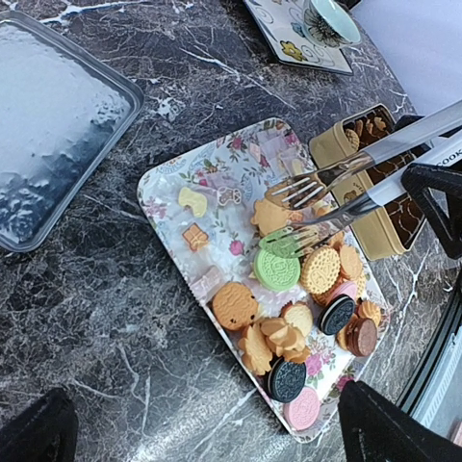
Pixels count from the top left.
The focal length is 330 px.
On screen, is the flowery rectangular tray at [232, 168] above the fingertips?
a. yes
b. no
a

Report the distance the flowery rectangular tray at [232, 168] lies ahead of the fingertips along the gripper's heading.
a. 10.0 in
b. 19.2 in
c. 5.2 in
a

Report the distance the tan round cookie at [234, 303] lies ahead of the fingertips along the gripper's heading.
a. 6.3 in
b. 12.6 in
a

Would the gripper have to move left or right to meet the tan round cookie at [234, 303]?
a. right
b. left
a

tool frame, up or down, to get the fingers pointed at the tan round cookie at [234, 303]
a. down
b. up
a

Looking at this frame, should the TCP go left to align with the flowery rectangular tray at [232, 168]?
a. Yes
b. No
b

